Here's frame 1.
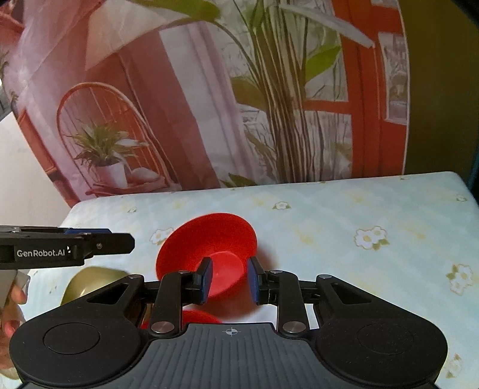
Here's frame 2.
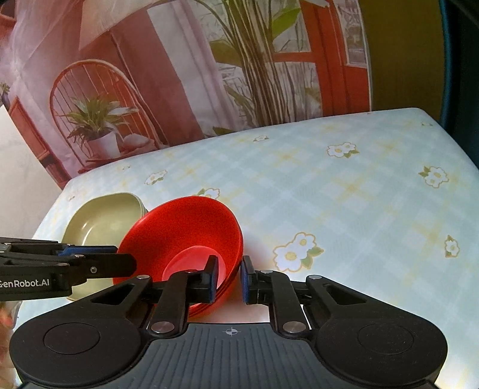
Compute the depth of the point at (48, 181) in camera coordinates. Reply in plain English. In camera coordinates, the point at (48, 181) has a depth of 862 millimeters.
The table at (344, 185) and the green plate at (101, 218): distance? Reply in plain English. The real-world distance between the table at (344, 185) and the green plate at (101, 218) is approximately 323 millimeters.
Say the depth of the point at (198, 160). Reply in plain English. The depth of the point at (198, 160) is 375 millimeters.
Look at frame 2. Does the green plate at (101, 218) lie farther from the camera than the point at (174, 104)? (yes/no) no
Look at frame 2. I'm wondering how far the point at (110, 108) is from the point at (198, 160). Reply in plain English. The point at (110, 108) lies at a distance from the point at (198, 160) of about 348 millimeters.
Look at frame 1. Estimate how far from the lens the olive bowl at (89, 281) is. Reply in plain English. Seen from the camera, the olive bowl at (89, 281) lies at a depth of 255 millimeters.
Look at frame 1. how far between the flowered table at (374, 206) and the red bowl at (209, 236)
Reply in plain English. The estimated distance from the red bowl at (209, 236) to the flowered table at (374, 206) is 234 millimeters.
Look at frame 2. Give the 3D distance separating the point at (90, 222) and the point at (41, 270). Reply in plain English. The estimated distance from the point at (41, 270) to the point at (90, 222) is 191 millimeters.
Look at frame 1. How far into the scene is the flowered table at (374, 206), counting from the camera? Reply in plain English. The flowered table at (374, 206) lies at roughly 268 millimeters from the camera.
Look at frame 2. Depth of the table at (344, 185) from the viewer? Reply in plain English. From the lens, the table at (344, 185) is about 228 millimeters away.
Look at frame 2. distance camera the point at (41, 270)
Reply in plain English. The depth at the point at (41, 270) is 109 millimeters.
